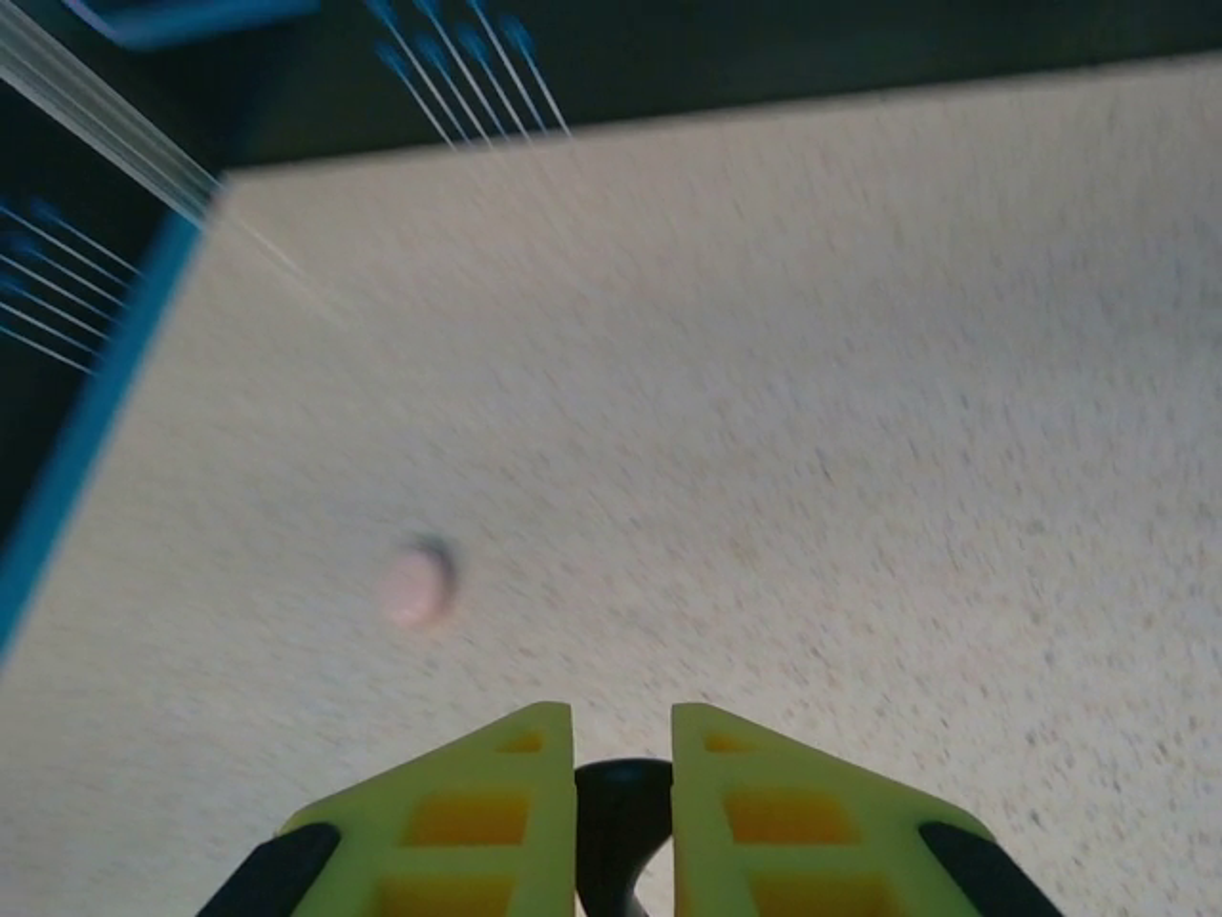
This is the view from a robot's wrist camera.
Query: The arm sets a ruler down so it separates the pale pinkish earbud at [419, 583] from the black earbud at [623, 814]. Which side of the ruler is the pale pinkish earbud at [419, 583] on in the image, left or right? Return JSON.
Result: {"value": "left"}
Query: If I'm facing the camera, should I look to my left or right of the pale pinkish earbud at [419, 583] to find the black earbud at [623, 814]? Return JSON.
Result: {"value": "left"}
Query: In a depth visualization where nearer surfaces are drawn brighter, which would appear darker, the pale pinkish earbud at [419, 583] or the black earbud at [623, 814]? Return JSON.
Result: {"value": "the pale pinkish earbud"}
Query: Suppose someone stood far beyond both objects, looking straight back toward the camera. Which would be nearer to them, the black earbud at [623, 814] or the pale pinkish earbud at [419, 583]? Return JSON.
Result: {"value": "the pale pinkish earbud"}
